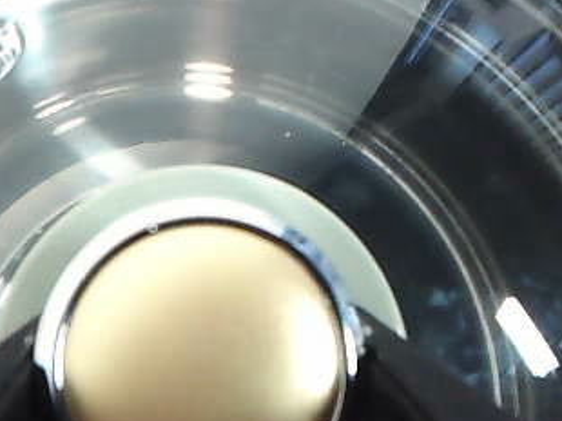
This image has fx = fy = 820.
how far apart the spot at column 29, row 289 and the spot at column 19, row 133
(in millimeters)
approximately 55 mm

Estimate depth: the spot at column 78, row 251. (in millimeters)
approximately 121 mm

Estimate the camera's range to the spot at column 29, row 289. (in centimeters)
approximately 12.7 cm

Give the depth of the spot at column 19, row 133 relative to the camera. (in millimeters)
approximately 171 mm

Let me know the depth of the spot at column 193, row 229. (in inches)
approximately 4.5 in

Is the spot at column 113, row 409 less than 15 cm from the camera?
yep

